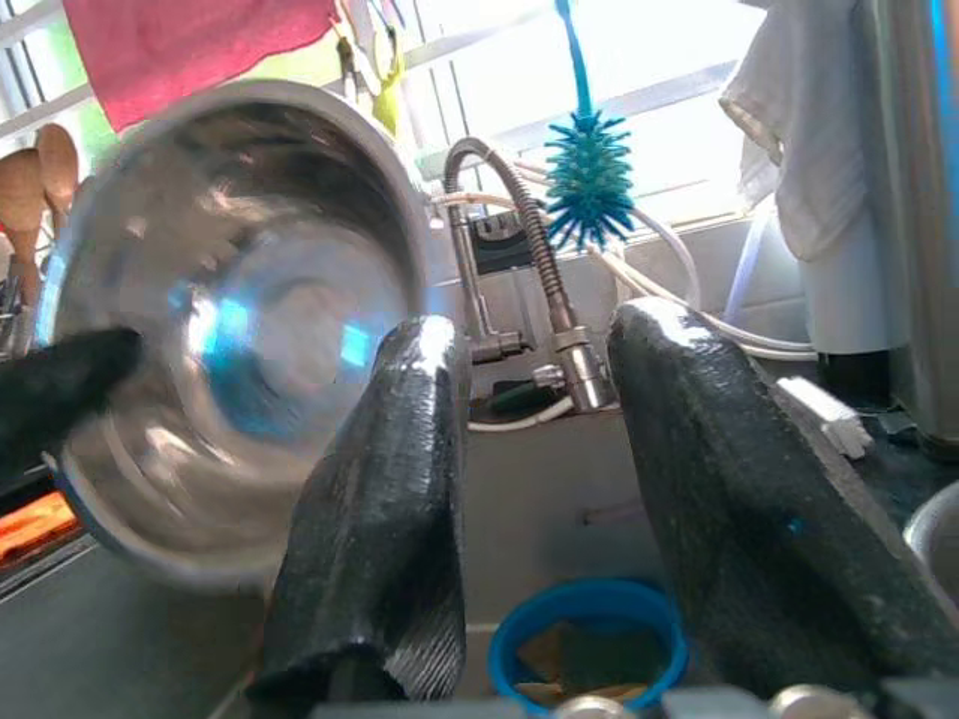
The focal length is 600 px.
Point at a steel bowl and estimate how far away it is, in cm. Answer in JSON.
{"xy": [250, 232], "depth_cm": 20.8}
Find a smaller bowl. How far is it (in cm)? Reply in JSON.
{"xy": [588, 599], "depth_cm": 53.9}
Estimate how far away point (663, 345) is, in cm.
7.7
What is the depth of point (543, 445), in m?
0.55
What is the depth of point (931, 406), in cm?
29.5
